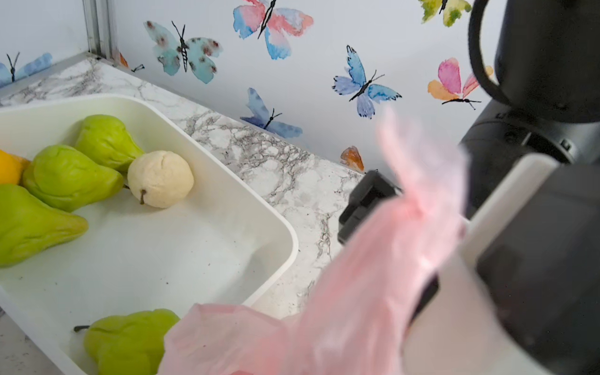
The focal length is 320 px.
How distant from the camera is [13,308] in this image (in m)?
0.284

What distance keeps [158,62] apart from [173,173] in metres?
0.402

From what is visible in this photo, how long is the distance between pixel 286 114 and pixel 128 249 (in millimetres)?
434

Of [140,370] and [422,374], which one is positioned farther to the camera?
[140,370]

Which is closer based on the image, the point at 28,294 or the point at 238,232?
the point at 28,294

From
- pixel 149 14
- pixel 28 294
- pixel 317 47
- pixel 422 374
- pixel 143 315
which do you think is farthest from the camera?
pixel 149 14

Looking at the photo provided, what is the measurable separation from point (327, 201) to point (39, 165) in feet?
1.273

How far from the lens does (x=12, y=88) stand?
0.556 m

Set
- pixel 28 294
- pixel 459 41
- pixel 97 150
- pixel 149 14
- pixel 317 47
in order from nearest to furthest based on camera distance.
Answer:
pixel 28 294 < pixel 97 150 < pixel 459 41 < pixel 317 47 < pixel 149 14

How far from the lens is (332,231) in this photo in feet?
1.773

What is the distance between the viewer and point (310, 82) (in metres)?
0.687

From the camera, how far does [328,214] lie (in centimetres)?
56.6

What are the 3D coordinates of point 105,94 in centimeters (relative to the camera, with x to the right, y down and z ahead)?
(-25.9, -11.7, 49.2)

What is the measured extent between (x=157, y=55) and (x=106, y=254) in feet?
1.546

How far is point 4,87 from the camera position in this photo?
0.555 metres

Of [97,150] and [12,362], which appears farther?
[97,150]

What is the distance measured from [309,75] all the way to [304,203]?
26.7 cm

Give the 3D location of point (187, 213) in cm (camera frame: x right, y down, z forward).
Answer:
(-15.3, 3.6, 47.8)

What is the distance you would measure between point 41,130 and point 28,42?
0.237m

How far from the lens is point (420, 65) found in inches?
24.04

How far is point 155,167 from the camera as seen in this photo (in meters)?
0.433

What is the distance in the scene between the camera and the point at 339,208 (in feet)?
1.923

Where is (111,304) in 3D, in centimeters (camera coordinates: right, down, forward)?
(-19.6, 11.8, 36.8)
